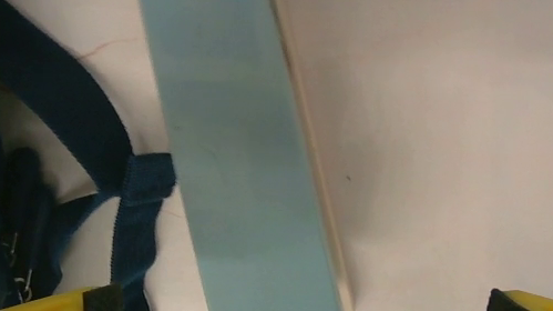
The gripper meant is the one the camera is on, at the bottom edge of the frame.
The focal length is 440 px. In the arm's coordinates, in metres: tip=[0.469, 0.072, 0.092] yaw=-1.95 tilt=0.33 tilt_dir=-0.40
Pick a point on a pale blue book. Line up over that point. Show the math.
Pale blue book: pixel (245, 176)
Where the gripper would land: (303, 274)
Error right in the picture ≈ -0.015 m
Error up in the picture ≈ 0.025 m
Picture right, in the arm's axes = (cos(yaw), sin(yaw)) = (cos(-1.95), sin(-1.95)) = (-0.370, -0.929)
Picture up, in the arm's axes = (-sin(yaw), cos(yaw)) = (0.929, -0.370)
Move = error right × picture right + error up × picture up = -0.015 × (-0.370, -0.929) + 0.025 × (0.929, -0.370) = (0.029, 0.005) m
New position = tip + move = (0.469, 0.072) + (0.029, 0.005) = (0.498, 0.077) m
Distance to move = √(0.029² + 0.005²) = 0.029 m
Lined up before moving (within 0.02 m)? 0.029 ≥ 0.02, so no
